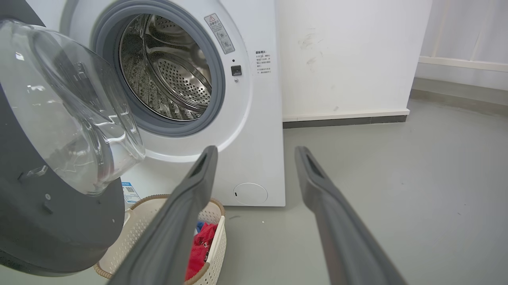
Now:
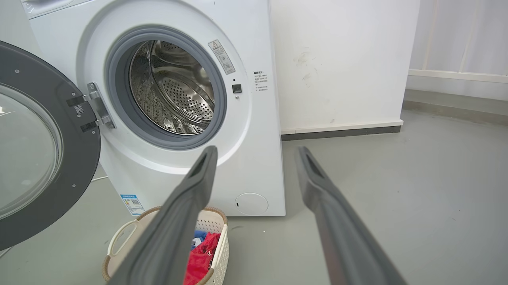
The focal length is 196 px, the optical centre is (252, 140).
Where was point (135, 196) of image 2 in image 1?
[129, 184]
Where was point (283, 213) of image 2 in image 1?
[283, 203]
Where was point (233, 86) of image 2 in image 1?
[232, 67]
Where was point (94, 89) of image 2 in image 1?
[81, 70]
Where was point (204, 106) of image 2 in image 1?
[202, 90]
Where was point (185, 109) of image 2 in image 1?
[181, 93]
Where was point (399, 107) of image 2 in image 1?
[407, 96]
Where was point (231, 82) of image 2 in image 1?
[230, 62]
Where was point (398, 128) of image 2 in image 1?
[404, 117]
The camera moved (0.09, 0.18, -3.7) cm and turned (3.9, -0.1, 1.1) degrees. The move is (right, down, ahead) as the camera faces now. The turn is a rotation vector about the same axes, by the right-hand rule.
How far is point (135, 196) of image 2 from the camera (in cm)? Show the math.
In image 1: (129, 184)
Lens distortion: small
Corrected for the turn = (129, 184) rotated by (-3.9, 0.1, -1.1) degrees = (128, 201)
Parallax in x = 128 - 135 = -7 px, too small to triangulate
Estimated depth: about 71.6 cm
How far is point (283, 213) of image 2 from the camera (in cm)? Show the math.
In image 1: (283, 203)
Lens distortion: small
Corrected for the turn = (283, 203) rotated by (-3.9, 0.1, -1.1) degrees = (285, 217)
Parallax in y = 217 - 213 = 4 px, too small to triangulate
Estimated depth: about 67.7 cm
